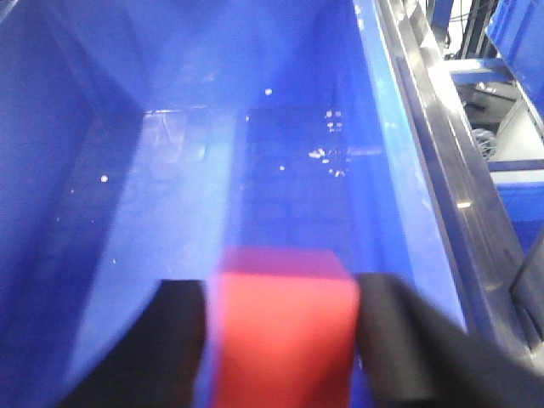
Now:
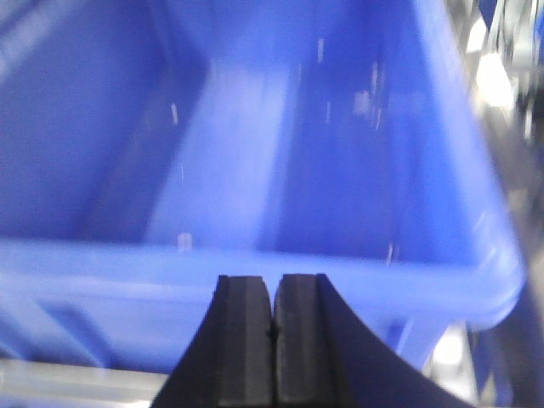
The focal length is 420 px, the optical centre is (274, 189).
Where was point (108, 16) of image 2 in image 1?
[7, 84]
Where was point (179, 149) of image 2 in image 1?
[112, 227]
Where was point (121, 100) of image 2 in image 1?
[36, 177]
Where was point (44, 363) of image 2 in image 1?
out of view
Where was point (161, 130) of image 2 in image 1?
[89, 202]
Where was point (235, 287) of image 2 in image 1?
on the gripper
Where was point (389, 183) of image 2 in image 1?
[353, 260]
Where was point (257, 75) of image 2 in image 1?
[200, 120]
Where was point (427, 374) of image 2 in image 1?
out of view
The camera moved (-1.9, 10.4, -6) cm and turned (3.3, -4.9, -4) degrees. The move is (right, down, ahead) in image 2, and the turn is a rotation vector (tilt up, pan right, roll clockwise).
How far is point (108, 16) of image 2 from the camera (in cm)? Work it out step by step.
Same point in image 1: (7, 84)
Lens distortion: small
With the camera's turn undone = (7, 84) rotated by (-3.3, 4.9, 4) degrees = (65, 98)
Disparity in y = 98 - 16 = 82 px
Pixels from centre = 98 - 189 = -91 px
Depth = (focal length * move down - pixels from centre * move ahead) / disparity = (420 * 10.4 - (-91) * (-6)) / 82 = (4368 - 546) / 82 = 3822 / 82 = 46.6 cm
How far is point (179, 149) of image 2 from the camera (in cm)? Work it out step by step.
Same point in image 1: (112, 227)
Lens distortion: small
With the camera's turn undone = (112, 227) rotated by (-3.3, 4.9, 4) degrees = (148, 240)
Disparity in y = 240 - 149 = 91 px
Pixels from centre = 240 - 189 = 51 px
Depth = (focal length * move down - pixels from centre * move ahead) / disparity = (420 * 10.4 - 51 * (-6)) / 91 = (4368 - (-306)) / 91 = 4674 / 91 = 51.4 cm
